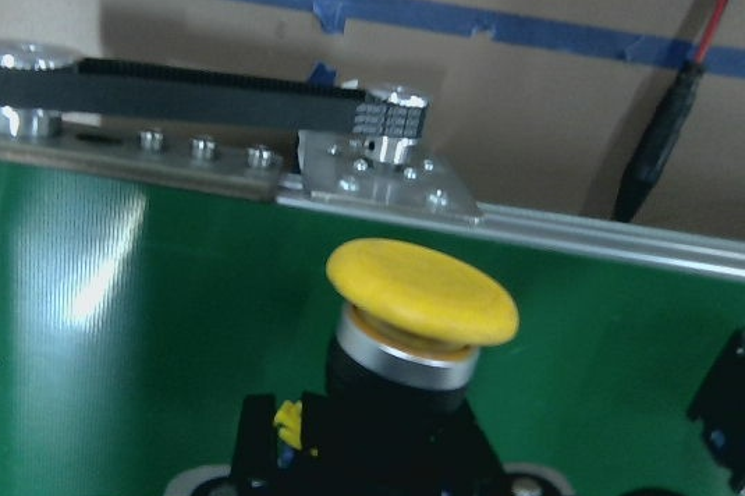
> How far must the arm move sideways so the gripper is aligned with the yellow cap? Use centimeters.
right: 1.3
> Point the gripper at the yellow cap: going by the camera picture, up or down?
up
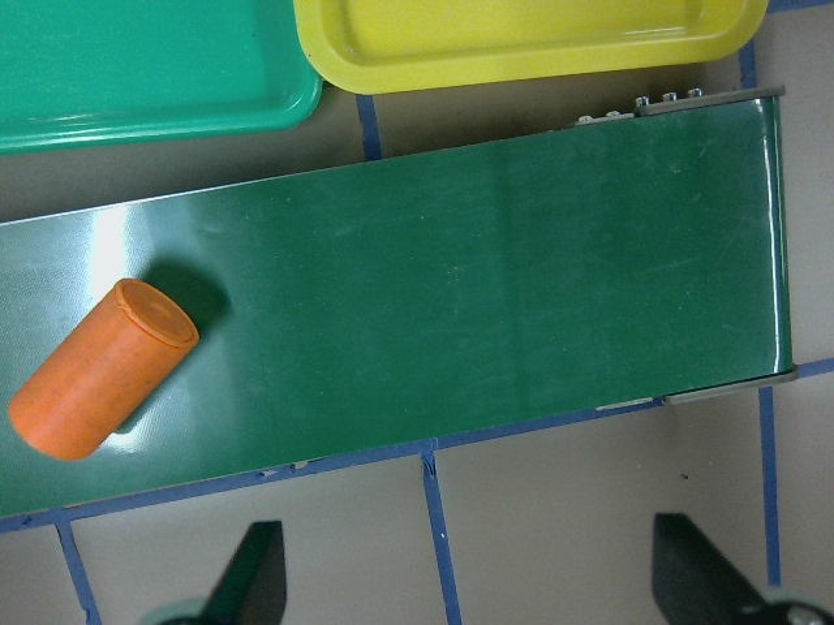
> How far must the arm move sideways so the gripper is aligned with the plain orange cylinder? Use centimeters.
left: 14.2
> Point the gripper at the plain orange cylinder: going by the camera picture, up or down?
up
